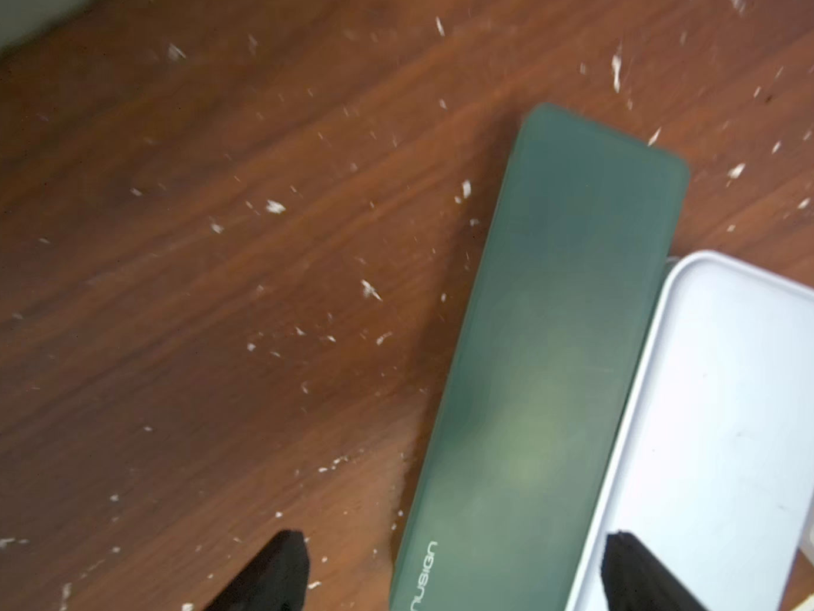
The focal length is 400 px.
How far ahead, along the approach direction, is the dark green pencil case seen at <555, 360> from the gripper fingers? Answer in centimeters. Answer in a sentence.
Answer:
Counting only the direction the gripper points, the dark green pencil case seen at <555, 360> is ahead of the jaw tips by 6.4 cm.
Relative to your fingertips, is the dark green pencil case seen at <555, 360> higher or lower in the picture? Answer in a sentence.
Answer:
The dark green pencil case seen at <555, 360> is higher in the picture.
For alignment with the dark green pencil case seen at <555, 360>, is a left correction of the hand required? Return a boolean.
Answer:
False
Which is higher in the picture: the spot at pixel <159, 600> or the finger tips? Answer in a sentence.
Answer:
The finger tips are higher in the picture.
